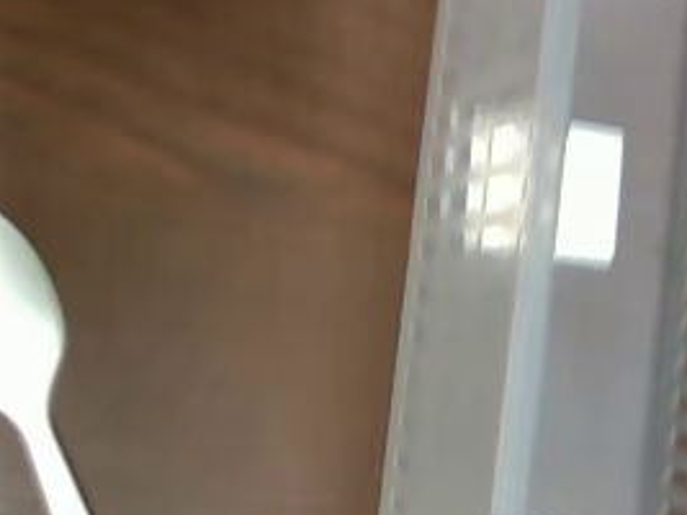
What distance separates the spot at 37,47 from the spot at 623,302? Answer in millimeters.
221
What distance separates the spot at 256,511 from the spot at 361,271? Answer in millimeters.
84
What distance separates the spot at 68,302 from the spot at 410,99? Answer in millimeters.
132
